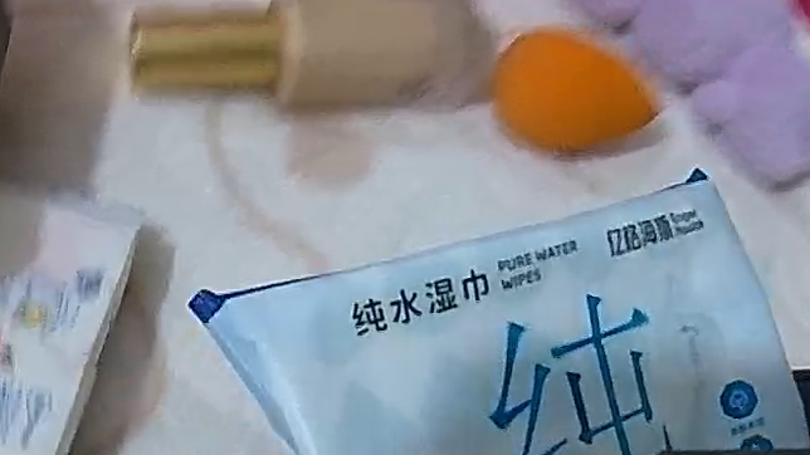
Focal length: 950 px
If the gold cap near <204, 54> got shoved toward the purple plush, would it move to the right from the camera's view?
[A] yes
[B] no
[A] yes
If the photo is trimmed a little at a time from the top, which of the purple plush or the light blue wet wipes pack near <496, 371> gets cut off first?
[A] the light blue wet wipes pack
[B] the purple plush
[B] the purple plush
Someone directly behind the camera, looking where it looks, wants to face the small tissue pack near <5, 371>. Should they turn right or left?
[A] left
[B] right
[A] left
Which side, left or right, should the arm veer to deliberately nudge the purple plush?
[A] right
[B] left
[A] right
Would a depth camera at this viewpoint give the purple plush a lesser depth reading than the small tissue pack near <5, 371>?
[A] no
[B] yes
[A] no
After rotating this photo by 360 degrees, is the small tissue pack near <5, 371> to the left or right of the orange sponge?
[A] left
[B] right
[A] left
